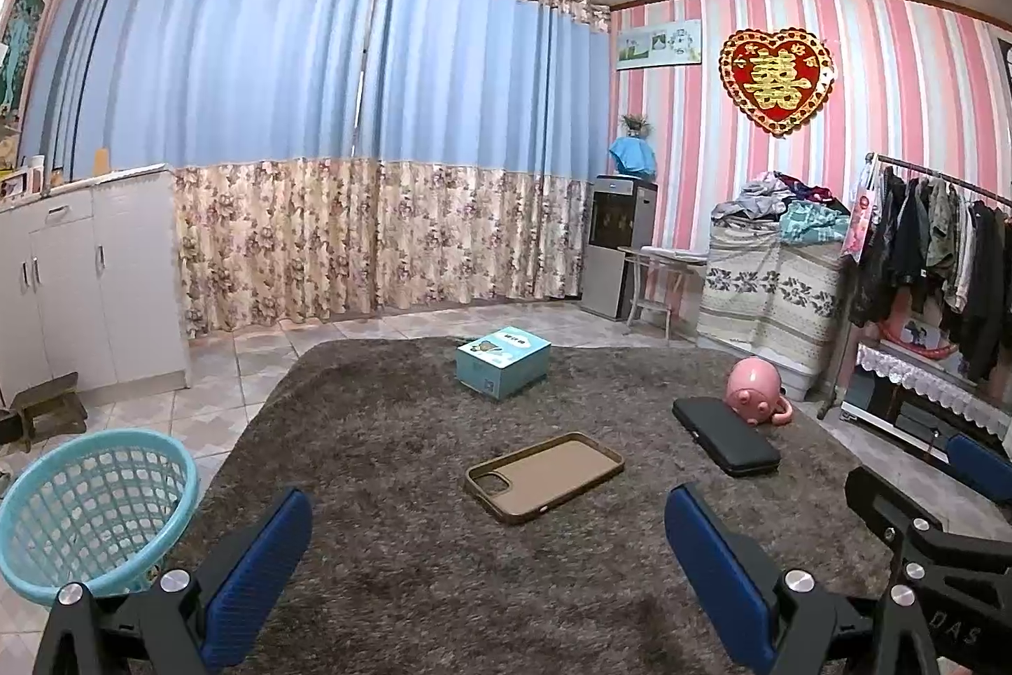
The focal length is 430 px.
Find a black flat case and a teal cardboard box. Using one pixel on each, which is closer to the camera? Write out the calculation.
Black flat case: at (726, 435), depth ~ 43.6 cm
Teal cardboard box: at (504, 361), depth ~ 51.2 cm
Depths: 43.6 < 51.2
Closer to the camera: black flat case
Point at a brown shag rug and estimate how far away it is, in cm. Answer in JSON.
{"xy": [416, 625], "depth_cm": 23.0}
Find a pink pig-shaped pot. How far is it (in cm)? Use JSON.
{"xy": [759, 393], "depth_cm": 47.1}
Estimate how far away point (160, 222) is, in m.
1.246
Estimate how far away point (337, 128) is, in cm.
200.3
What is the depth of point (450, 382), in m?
0.546
